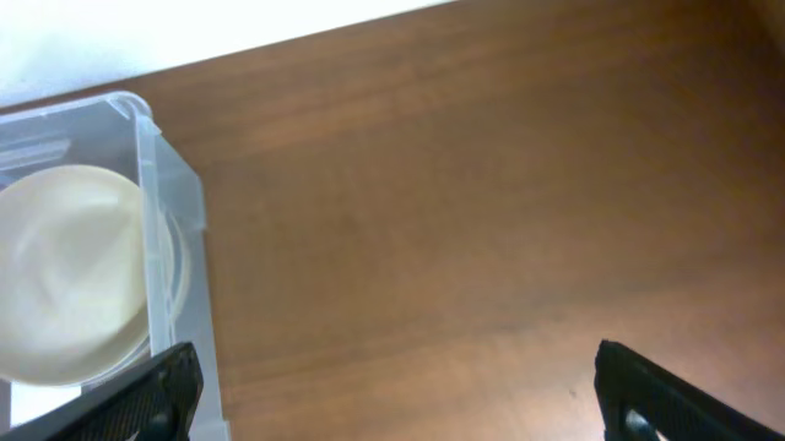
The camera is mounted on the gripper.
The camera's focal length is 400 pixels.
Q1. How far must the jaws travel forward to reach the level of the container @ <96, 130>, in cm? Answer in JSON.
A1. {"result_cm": 29.0}

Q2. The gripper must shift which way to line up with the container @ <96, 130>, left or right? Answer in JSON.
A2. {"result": "left"}

